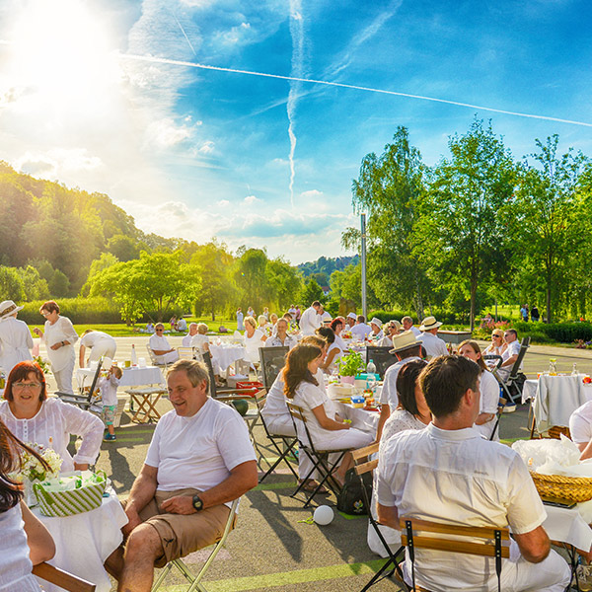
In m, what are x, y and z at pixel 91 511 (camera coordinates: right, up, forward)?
(-1.04, -1.09, 2.69)

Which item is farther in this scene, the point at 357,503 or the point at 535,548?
the point at 357,503

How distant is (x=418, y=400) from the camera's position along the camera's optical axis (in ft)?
12.5

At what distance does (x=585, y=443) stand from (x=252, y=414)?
3950 mm

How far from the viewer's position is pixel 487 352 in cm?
1090

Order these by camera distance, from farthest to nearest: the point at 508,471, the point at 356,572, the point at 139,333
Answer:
the point at 139,333
the point at 356,572
the point at 508,471

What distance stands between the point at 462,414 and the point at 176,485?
193 cm

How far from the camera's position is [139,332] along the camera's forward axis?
39375mm

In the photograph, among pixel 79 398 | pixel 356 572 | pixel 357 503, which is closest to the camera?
pixel 356 572

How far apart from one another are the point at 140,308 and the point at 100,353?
3211 centimetres

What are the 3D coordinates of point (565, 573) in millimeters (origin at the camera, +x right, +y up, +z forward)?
(1319, -1358, 2602)

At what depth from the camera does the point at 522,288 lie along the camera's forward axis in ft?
99.6

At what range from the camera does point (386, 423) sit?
3.88m

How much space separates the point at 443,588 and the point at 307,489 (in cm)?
313

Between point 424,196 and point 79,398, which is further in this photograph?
point 424,196

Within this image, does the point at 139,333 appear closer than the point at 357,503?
No

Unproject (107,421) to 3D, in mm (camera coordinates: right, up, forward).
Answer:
(-2779, -1851, 7828)

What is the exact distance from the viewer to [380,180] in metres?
38.8

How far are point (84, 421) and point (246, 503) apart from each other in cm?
208

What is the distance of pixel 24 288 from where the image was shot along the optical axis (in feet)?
180

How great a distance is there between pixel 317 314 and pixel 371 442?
9881 millimetres

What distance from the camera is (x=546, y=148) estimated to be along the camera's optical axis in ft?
95.2

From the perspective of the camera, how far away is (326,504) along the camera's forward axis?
5.23 meters
